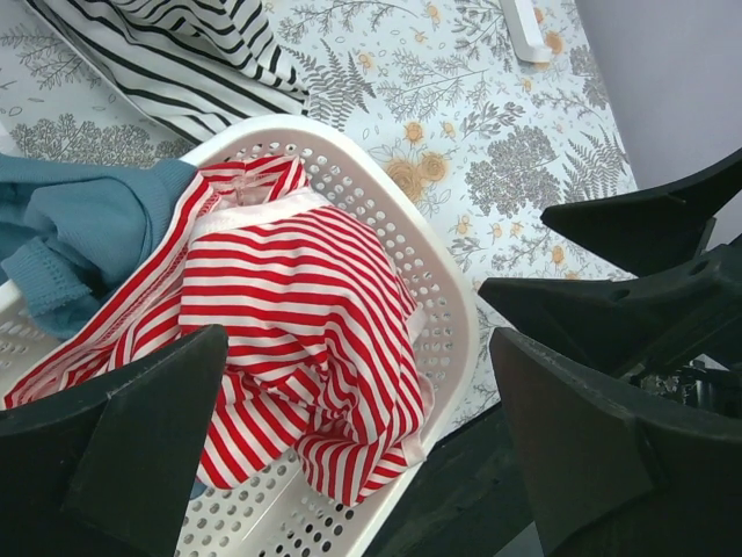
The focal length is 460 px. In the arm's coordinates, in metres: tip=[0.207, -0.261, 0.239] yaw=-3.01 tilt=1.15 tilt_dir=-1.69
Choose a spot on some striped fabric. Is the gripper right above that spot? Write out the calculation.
Striped fabric: at (274, 266)
Where the gripper would land: (281, 349)
Gap right in the picture ≈ -0.006 m
Gap up in the picture ≈ 0.040 m
Picture right, in the arm's axes = (cos(yaw), sin(yaw)) = (cos(-3.01), sin(-3.01)) = (-0.991, -0.131)
Picture up, in the arm's axes = (-sin(yaw), cos(yaw)) = (0.131, -0.991)
Move = gap right × picture right + gap up × picture up = -0.006 × (-0.991, -0.131) + 0.040 × (0.131, -0.991) = (0.011, -0.039) m
Goal = tip + move = (0.207, -0.261) + (0.011, -0.039) = (0.218, -0.300) m
Length of the move = √(0.011² + (-0.039)²) = 0.041 m
Lined up (within 0.02 m)? 0.041 ≥ 0.02, so no
